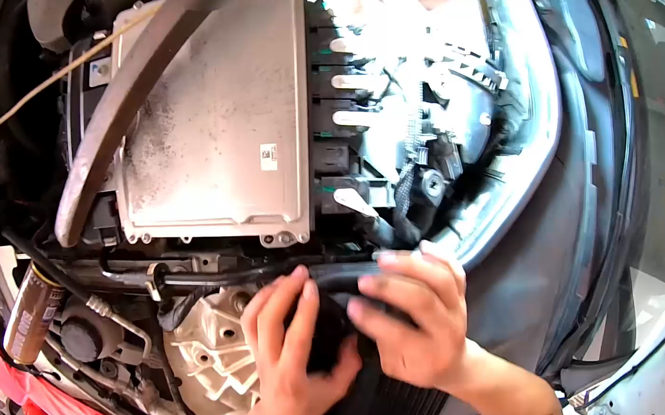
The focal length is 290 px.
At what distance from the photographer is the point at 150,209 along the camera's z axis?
0.205m

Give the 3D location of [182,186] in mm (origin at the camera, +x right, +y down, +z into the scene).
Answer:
(-115, -18, 203)

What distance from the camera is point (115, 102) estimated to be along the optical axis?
0.476 feet

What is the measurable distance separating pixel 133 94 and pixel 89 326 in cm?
31.4

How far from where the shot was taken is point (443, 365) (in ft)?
0.564

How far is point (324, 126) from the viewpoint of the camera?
21.0 centimetres

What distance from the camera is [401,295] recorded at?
0.179m

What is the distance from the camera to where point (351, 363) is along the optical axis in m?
0.217

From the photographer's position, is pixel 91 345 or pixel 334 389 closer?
pixel 334 389

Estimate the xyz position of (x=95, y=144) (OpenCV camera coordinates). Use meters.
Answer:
(-0.168, -0.050, 0.153)

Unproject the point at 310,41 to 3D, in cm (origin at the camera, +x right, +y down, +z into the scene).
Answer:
(-1.3, -12.7, 19.4)

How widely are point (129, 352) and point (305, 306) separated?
32.6 cm

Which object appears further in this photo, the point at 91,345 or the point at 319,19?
the point at 91,345

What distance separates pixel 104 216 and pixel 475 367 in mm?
379

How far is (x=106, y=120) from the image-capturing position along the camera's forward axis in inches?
5.84

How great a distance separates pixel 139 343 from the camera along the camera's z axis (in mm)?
338

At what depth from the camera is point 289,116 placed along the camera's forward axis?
20.2 centimetres

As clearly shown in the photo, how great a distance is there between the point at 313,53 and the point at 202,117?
96 mm

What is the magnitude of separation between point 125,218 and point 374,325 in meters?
0.225

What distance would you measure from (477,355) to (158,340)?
1.355ft
